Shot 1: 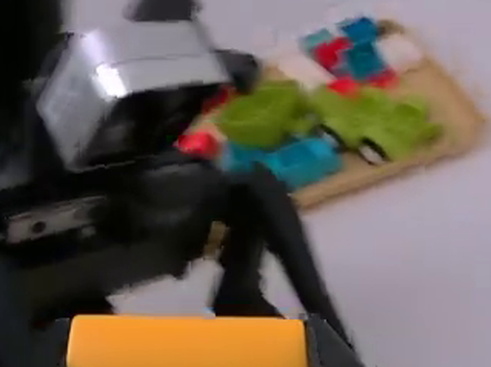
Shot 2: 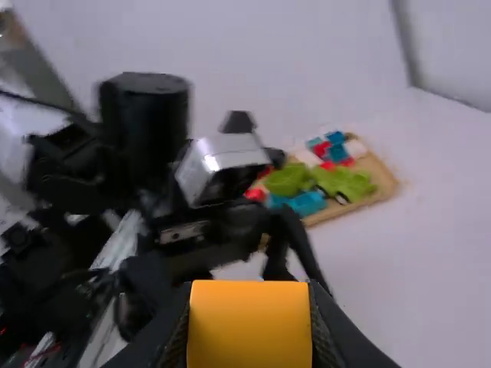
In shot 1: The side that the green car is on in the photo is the right.
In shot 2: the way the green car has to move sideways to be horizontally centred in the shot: left.
